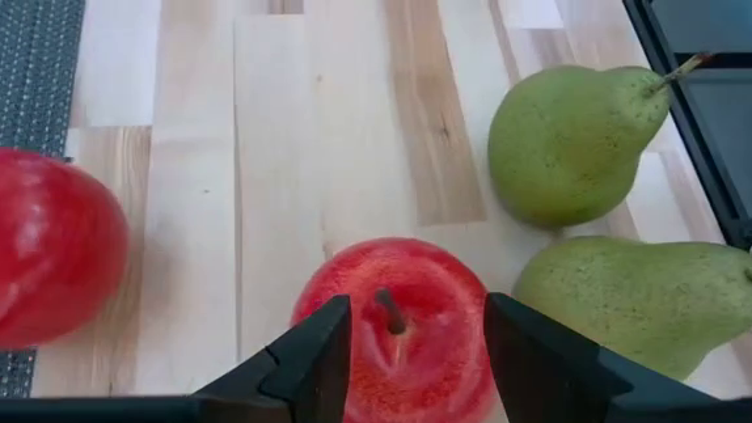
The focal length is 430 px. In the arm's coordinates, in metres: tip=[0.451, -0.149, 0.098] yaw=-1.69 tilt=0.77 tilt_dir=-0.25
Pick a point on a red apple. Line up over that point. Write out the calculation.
Red apple: pixel (401, 347)
Where the gripper would land: (399, 336)
Error right in the image: about 0.001 m
Error up in the image: about -0.003 m
Image right, in the arm's axes = (cos(yaw), sin(yaw)) = (cos(-1.69), sin(-1.69)) = (-0.119, -0.993)
Image up, in the arm's axes = (-sin(yaw), cos(yaw)) = (0.993, -0.119)
Move = error right * image right + error up * image up = 0.001 * (-0.119, -0.993) + (-0.003) * (0.993, -0.119) = (-0.003, -0.001) m
Goal = tip + move = (0.451, -0.149) + (-0.003, -0.001) = (0.448, -0.150) m
Length of the move = sqrt((-0.003)^2 + (-0.001)^2) = 0.003 m
Lined up before the move (within 0.02 m)? 0.003 < 0.02, so yes
